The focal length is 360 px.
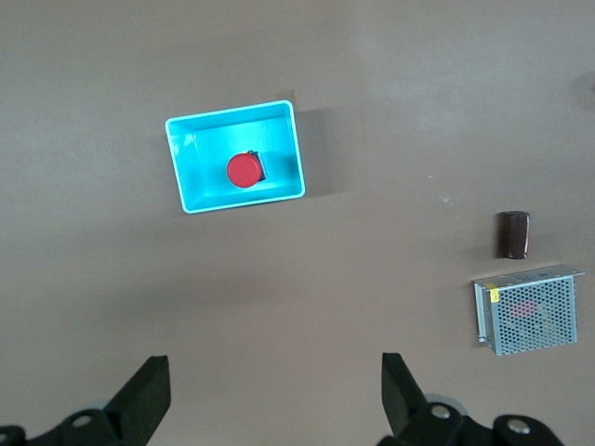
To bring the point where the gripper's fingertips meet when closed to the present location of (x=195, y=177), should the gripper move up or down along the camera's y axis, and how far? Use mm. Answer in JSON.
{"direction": "up", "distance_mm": 125}

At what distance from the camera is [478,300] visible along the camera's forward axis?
507 millimetres

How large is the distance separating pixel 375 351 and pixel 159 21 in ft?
1.747

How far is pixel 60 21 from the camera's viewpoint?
44.6cm

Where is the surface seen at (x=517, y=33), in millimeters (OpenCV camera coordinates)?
(270, -240, 444)

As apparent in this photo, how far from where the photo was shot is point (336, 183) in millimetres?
483

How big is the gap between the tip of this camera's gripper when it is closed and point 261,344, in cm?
38.6

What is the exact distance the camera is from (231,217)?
0.494m

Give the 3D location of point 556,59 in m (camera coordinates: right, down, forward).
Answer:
(0.322, -0.211, 0.449)

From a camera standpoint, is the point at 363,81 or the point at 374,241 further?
the point at 374,241

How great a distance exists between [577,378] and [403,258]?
0.331 metres

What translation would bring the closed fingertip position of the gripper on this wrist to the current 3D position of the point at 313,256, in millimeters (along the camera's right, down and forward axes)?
(29, -21, 339)

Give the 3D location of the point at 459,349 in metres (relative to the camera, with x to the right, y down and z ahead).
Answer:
(0.236, 0.182, 0.530)

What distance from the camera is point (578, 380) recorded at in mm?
539

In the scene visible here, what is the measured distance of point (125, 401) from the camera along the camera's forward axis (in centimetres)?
11.5

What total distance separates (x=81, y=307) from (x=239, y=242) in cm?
25.5

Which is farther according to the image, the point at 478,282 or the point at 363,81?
the point at 478,282

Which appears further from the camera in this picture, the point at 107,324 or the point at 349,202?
the point at 107,324

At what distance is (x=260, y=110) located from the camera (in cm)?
41.3

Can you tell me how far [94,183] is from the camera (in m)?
0.486

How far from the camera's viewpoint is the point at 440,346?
529mm

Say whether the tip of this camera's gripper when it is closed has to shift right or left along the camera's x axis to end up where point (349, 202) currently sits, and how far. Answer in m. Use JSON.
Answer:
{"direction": "right", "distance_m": 0.076}

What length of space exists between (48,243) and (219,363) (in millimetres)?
298

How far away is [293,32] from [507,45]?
0.268m

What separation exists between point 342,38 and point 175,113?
0.234 m
